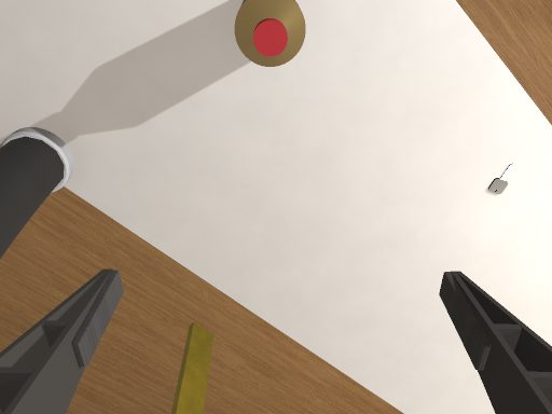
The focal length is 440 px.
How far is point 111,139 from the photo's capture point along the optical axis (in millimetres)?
580

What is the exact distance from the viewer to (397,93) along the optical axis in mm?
555

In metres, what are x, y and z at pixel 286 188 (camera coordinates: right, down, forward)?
(0.015, -0.027, 0.622)

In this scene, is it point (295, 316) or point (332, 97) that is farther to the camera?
point (295, 316)

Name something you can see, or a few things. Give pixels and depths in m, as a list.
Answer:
- key [500,181]: 0.619 m
- bottle [270,30]: 0.374 m

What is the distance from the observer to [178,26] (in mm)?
511

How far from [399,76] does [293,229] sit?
26.0 centimetres

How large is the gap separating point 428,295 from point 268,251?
0.927 ft

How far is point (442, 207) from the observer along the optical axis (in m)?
0.643

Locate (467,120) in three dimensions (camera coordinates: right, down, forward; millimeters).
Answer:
(252, -114, 575)

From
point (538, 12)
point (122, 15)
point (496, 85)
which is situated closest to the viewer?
point (122, 15)

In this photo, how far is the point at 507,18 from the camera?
1.261m

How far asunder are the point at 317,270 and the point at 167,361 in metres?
1.509

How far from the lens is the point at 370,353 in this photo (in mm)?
798

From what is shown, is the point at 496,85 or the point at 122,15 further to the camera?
the point at 496,85

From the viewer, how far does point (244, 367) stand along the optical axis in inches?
78.55

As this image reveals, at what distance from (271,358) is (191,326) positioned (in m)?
0.403

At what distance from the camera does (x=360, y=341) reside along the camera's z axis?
2.565 ft
